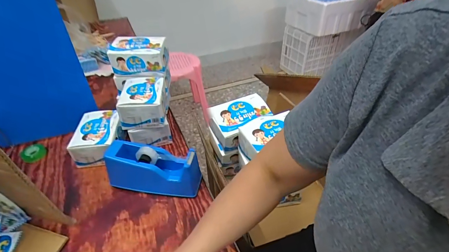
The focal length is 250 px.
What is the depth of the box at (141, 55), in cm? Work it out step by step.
Endpoints: (107, 55), (169, 54)
Physical span ≈ 17.9 cm
Span in the image = √((169 - 107)² + (55 - 54)²) = 62 px
Distance from the camera = focal length · physical span / span in the image = 250 · 17.9 / 62 = 72.2 cm
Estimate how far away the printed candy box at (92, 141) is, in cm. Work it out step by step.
Endpoints: (107, 110), (79, 167)
Physical span ≈ 17.4 cm
Span in the image = √((107 - 79)² + (167 - 110)²) = 64 px
Distance from the camera = focal length · physical span / span in the image = 250 · 17.4 / 64 = 68.0 cm
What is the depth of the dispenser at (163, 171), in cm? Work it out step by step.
Endpoints: (105, 163), (202, 175)
Physical span ≈ 22.4 cm
Span in the image = √((202 - 105)² + (175 - 163)²) = 98 px
Distance from the camera = focal length · physical span / span in the image = 250 · 22.4 / 98 = 57.1 cm
